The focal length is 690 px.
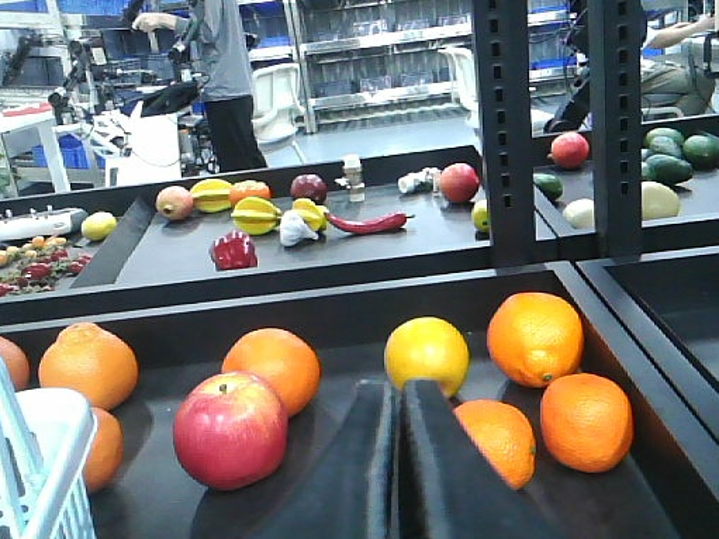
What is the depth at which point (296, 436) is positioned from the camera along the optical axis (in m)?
0.68

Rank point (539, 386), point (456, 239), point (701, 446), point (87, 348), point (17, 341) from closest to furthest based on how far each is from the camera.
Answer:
point (701, 446) → point (539, 386) → point (87, 348) → point (17, 341) → point (456, 239)

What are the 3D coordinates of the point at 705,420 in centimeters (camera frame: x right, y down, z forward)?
(24.6, 10.7, 49.6)

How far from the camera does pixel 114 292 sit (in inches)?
37.62

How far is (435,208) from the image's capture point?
53.62 inches

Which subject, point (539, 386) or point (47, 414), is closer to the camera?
point (47, 414)

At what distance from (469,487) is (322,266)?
0.85 meters

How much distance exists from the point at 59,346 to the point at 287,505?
0.75 metres

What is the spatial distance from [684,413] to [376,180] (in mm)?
1141

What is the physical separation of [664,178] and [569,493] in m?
0.90

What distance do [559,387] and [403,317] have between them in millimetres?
296

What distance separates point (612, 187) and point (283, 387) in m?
0.43

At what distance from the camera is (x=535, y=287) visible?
0.81 metres

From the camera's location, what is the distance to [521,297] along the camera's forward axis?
69.5cm

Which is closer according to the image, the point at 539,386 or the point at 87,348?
the point at 539,386

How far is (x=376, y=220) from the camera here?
4.110 feet

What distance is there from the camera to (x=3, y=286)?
1.12m

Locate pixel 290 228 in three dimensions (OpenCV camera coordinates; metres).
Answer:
(-0.124, -0.072, 1.243)

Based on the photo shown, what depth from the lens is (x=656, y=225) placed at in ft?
2.90

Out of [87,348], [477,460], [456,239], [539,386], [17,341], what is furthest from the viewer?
[456,239]

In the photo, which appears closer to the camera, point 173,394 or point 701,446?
point 701,446

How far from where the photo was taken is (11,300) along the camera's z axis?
0.97 meters

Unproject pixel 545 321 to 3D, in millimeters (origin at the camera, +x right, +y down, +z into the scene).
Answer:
(175, 50, 662)
